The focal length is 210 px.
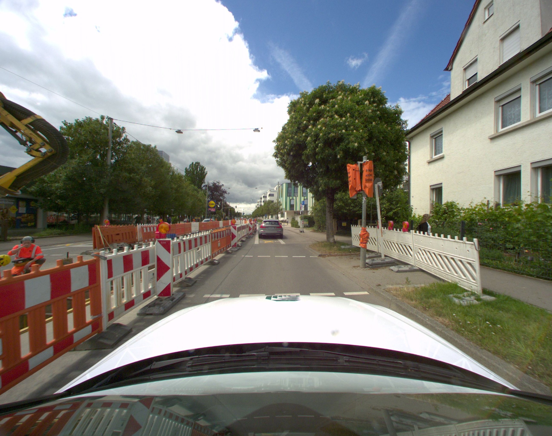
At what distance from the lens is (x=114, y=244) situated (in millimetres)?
9880

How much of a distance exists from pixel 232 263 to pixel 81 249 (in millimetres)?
9022

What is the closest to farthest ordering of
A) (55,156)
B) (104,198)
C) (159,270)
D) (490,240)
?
(159,270), (55,156), (490,240), (104,198)

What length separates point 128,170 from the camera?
20.1m

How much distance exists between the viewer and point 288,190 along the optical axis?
58416mm

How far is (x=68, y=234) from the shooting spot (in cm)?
1558

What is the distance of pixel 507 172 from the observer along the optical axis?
841 centimetres

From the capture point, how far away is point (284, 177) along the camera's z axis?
41.8ft

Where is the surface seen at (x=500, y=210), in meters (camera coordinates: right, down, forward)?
(8.83, -0.26, 8.25)

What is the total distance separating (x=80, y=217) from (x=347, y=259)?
28872 mm

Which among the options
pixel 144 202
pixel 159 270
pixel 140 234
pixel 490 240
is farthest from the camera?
pixel 144 202

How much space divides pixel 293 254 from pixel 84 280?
6.97 metres

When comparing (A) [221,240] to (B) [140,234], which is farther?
(B) [140,234]

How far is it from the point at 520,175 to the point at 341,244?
7.23m

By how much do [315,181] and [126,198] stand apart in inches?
728

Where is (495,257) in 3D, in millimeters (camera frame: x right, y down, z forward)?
(7039, 1309, 6750)

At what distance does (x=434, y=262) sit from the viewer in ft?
15.6

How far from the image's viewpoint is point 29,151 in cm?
466

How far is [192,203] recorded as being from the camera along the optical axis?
40181mm

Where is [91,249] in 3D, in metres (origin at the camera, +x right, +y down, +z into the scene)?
(-9.40, 1.62, 10.29)

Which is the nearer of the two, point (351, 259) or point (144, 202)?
point (351, 259)

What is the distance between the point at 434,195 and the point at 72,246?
69.5 feet
